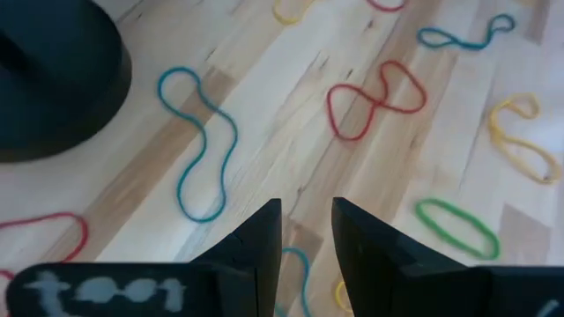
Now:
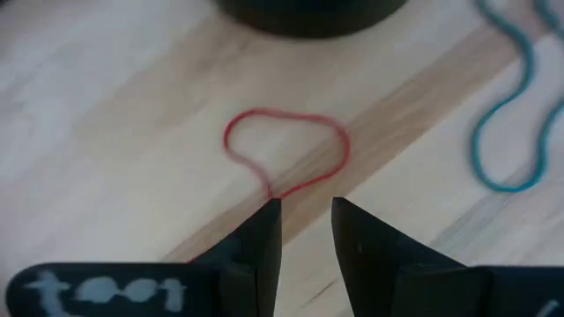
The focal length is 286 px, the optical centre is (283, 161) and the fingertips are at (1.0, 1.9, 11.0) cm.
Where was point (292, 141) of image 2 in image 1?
[36, 239]
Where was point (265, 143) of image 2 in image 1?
[13, 247]
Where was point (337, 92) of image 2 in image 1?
[72, 190]
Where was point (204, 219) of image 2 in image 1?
out of view
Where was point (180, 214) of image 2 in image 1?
out of view
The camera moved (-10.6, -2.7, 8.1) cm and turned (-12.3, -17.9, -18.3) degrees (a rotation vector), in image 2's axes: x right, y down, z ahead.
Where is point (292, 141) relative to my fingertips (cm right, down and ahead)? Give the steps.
Same point in image 1: (36, 239)
Lens distortion: small
Corrected for the turn = (36, 239) rotated by (12.3, 17.9, 18.3) degrees = (162, 115)
Shift in x = 162 - 292 = -130 px
Pixels from centre = 162 - 283 = -121 px
Depth = (focal length * move right - pixels from centre * move ahead) / shift = (286 * (-10.6) - (-121) * 8.1) / (-130) = (-3031.6 - (-980.1)) / (-130) = -2051.5 / (-130) = 15.8 cm
Right of the camera = (x - centre x) * depth / focal length = (292 - 283) * 15.8 / 286 = 0.5 cm
Down from the camera = (y - centre y) * depth / focal length = (141 - 161) * 15.8 / 286 = -1.1 cm
From the fingertips = (right, down, depth) - fingertips = (0.5, -1.1, 15.8) - (1.0, 1.9, 11.0) = (-0.5, -3.0, 4.8) cm
Would the fingertips close on that exact spot? no
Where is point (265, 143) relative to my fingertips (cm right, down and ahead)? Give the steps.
Same point in image 1: (13, 247)
Lens distortion: small
Corrected for the turn = (13, 247) rotated by (12.3, 17.9, 18.3) degrees = (146, 116)
Shift in x = 146 - 265 = -119 px
Pixels from centre = 146 - 283 = -137 px
Depth = (focal length * move right - pixels from centre * move ahead) / shift = (286 * (-10.6) - (-137) * 8.1) / (-119) = (-3031.6 - (-1109.7)) / (-119) = -1921.9 / (-119) = 16.2 cm
Right of the camera = (x - centre x) * depth / focal length = (265 - 283) * 16.2 / 286 = -1.0 cm
Down from the camera = (y - centre y) * depth / focal length = (143 - 161) * 16.2 / 286 = -1.0 cm
From the fingertips = (right, down, depth) - fingertips = (-1.0, -1.0, 16.2) - (1.0, 1.9, 11.0) = (-2.0, -2.9, 5.2) cm
Would the fingertips close on that exact spot? no
